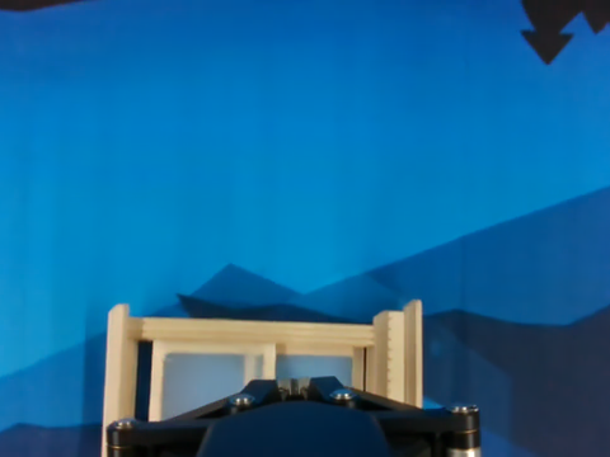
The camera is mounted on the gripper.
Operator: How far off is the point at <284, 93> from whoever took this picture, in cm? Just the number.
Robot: 29
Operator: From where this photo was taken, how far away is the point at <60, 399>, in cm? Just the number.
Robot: 28
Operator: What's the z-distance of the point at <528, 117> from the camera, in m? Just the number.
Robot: 0.30
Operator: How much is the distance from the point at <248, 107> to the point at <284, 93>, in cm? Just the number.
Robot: 2
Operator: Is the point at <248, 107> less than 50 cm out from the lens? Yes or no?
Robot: yes
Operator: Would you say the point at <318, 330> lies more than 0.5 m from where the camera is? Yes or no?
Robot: no
